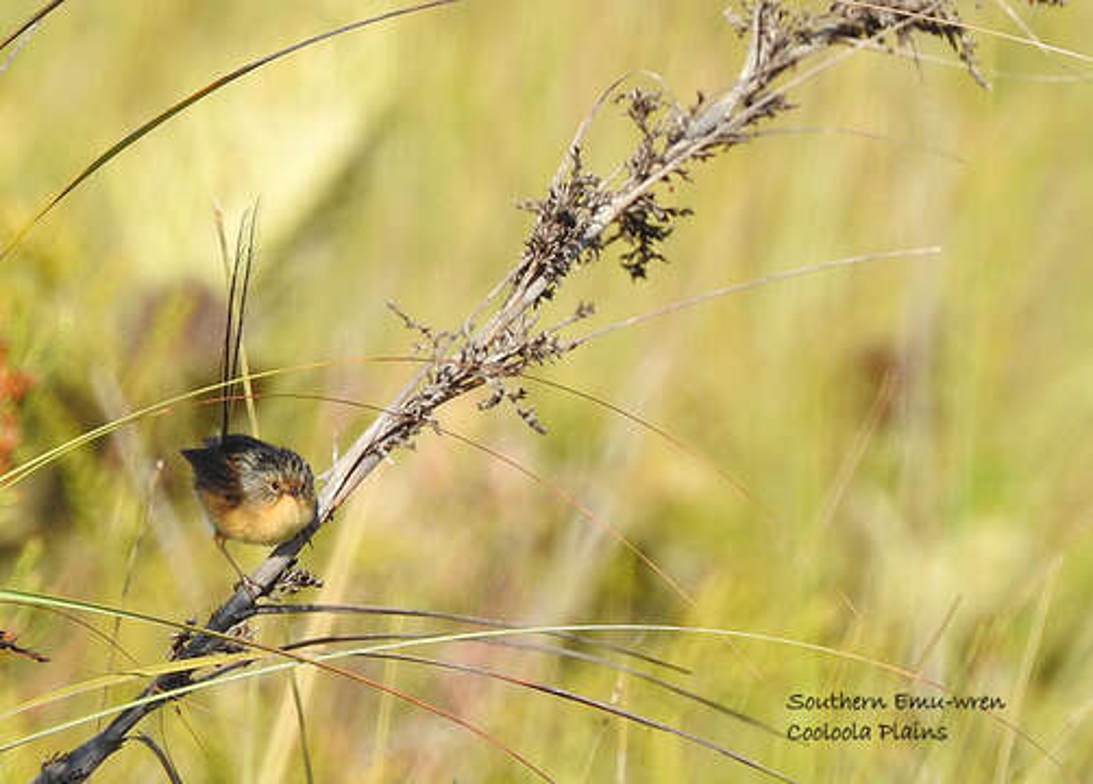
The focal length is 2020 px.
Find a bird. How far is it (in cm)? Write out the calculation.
Pixel: (247, 462)
Edge pixels: (247, 214), (251, 584)
Apparent span = sqrt((251 - 247)^2 + (584 - 214)^2) = 370 px
Real span ≈ 13.0 cm
Depth = focal length * real span / apparent span = 2020 * 13.0 / 370 = 71.0 cm
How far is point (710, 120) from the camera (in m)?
0.74
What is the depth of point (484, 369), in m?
0.69
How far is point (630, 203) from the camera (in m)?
0.73
